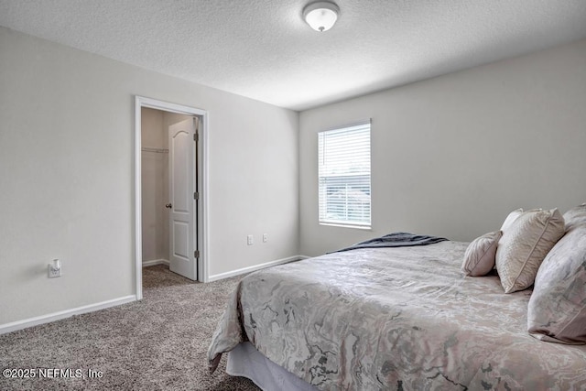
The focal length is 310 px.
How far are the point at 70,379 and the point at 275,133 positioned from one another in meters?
3.59

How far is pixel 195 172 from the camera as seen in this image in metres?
3.86

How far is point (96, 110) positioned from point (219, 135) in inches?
53.7

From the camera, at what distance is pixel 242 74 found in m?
3.39

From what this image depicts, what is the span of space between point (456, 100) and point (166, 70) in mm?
3135

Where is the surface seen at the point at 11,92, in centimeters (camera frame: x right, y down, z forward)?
(-228, -83, 248)

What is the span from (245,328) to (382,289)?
2.59 ft

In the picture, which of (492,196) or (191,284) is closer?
(492,196)

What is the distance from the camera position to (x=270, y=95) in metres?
4.14

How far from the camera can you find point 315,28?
2.30 m

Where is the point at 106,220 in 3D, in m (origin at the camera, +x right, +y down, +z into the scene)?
(-1.82, 0.24, 3.00)

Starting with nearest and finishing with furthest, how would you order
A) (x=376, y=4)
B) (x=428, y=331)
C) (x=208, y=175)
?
(x=428, y=331)
(x=376, y=4)
(x=208, y=175)

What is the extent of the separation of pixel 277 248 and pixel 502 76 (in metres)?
3.45

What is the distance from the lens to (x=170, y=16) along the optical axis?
2287mm

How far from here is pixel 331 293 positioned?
1417mm

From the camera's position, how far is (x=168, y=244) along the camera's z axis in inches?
194

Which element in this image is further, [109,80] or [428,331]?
[109,80]

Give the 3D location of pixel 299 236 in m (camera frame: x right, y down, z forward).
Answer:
(0.11, 0.67, 5.00)

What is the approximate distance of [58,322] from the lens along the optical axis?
262cm

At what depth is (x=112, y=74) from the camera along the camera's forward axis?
301 cm

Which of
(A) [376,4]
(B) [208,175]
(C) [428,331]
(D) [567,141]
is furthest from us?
(B) [208,175]

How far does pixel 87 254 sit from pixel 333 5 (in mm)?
2988

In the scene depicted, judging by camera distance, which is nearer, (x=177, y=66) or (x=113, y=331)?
(x=113, y=331)
